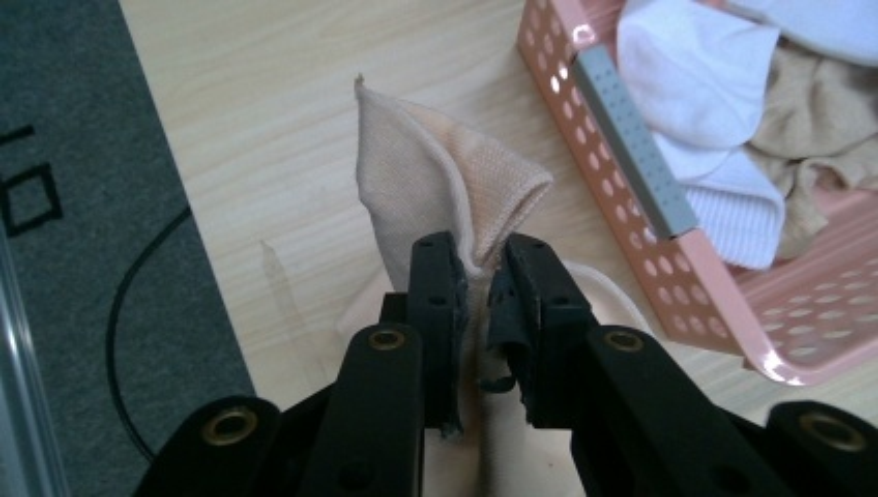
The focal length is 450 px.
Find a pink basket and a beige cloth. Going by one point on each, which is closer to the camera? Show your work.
Pink basket: pixel (787, 315), depth ≈ 20.8 cm
Beige cloth: pixel (814, 139), depth ≈ 23.3 cm
Compare the depths: 20.8 < 23.3
Closer to the camera: pink basket
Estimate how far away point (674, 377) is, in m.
0.064
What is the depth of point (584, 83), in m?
0.176
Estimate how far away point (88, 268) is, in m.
0.881
